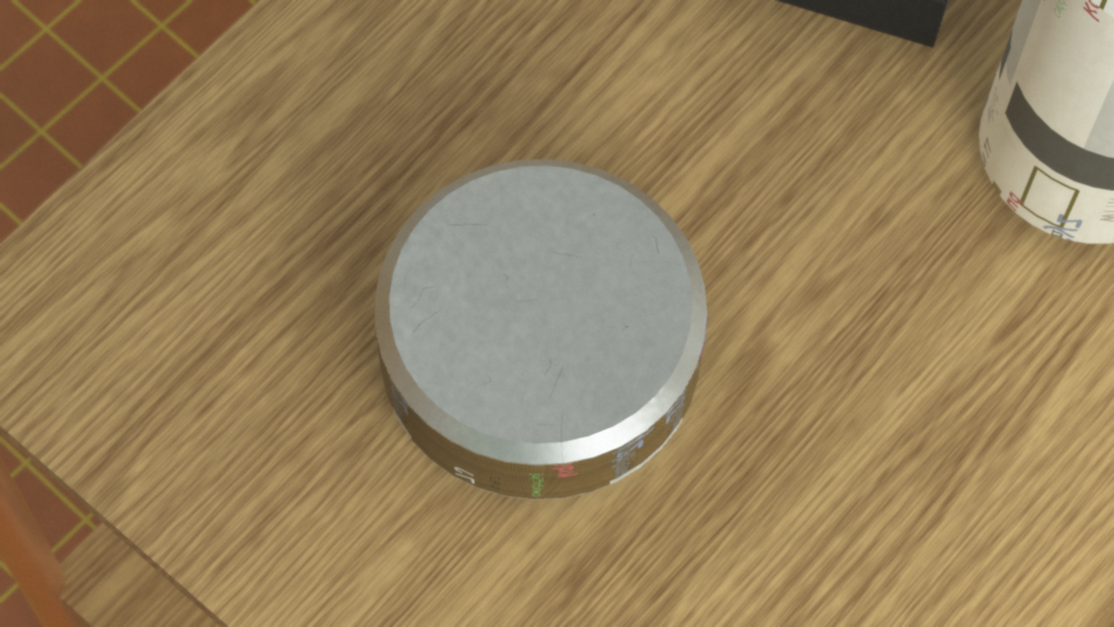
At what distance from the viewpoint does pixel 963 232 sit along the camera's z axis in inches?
27.29

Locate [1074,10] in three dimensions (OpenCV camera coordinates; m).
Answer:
(0.122, -0.071, 0.599)

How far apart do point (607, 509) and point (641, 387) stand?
41mm

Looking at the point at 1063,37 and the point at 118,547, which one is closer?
the point at 1063,37

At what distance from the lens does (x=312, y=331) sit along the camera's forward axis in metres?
0.68

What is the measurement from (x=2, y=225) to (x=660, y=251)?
1.969 feet

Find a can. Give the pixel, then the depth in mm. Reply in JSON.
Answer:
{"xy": [540, 328], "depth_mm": 643}

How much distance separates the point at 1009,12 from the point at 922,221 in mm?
71

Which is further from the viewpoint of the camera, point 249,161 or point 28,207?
point 28,207

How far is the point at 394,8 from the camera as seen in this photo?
2.360 ft

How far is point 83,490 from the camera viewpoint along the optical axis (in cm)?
66.1

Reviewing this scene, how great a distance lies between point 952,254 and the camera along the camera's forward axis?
2.266 ft

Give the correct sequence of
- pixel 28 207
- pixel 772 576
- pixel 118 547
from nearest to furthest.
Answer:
pixel 772 576 → pixel 118 547 → pixel 28 207

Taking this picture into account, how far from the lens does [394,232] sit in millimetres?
691

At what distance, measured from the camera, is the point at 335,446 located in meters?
0.67

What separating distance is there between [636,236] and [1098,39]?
128mm

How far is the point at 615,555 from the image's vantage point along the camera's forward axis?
65.6 centimetres

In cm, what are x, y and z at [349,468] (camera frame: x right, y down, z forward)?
(-5.4, 4.1, 66.4)
